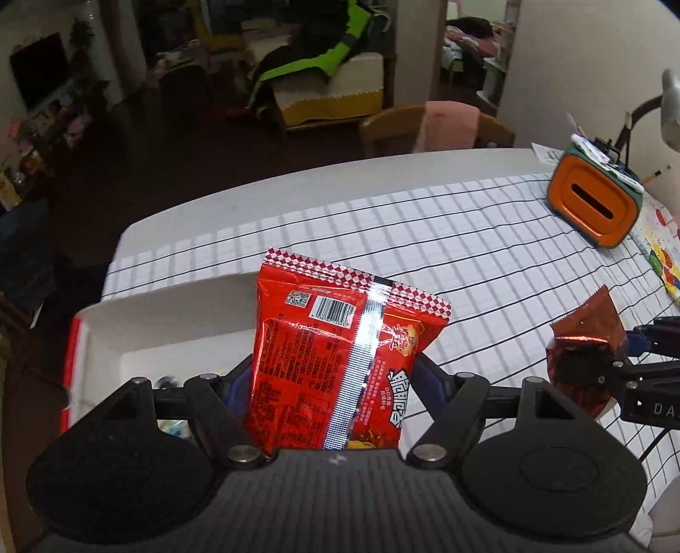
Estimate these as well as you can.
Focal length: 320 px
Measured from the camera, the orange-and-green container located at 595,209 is 427 millimetres away.
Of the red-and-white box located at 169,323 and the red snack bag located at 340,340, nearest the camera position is the red snack bag.
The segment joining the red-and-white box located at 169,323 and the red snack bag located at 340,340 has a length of 294 millimetres.
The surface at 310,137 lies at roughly 1925 millimetres from the camera.
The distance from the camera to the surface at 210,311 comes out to 347 millimetres.
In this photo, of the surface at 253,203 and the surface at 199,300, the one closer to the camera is the surface at 199,300.
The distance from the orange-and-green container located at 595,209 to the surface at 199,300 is 649 millimetres.
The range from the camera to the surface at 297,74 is 1485 millimetres.
